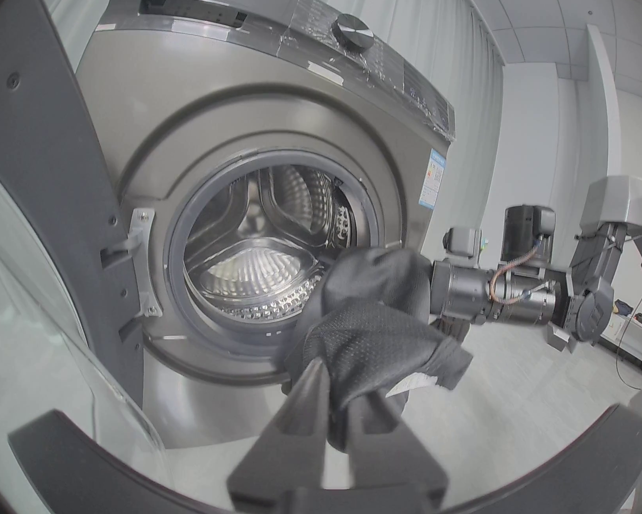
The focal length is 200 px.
> How far is the spot at (416, 400) from where the picture was taken?
approx. 59 cm
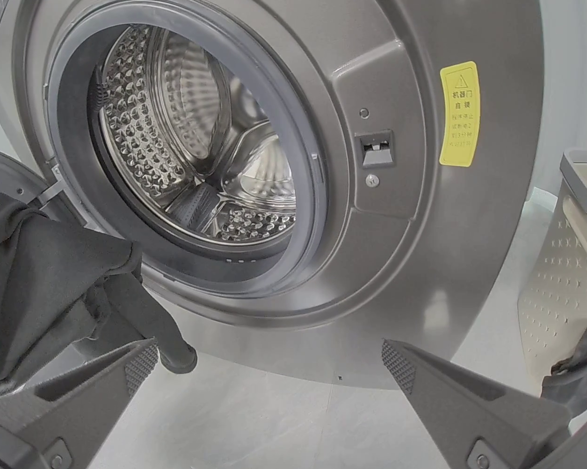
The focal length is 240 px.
> How far is the spot at (313, 302) from where the picture was taken?
approx. 26 cm
